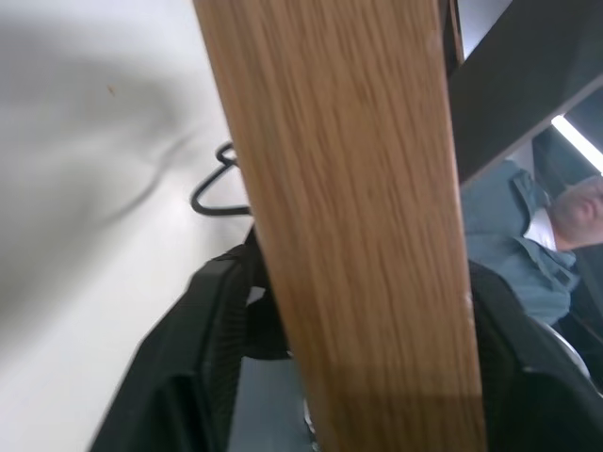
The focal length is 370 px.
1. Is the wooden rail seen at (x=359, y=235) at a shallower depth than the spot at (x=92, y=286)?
Yep
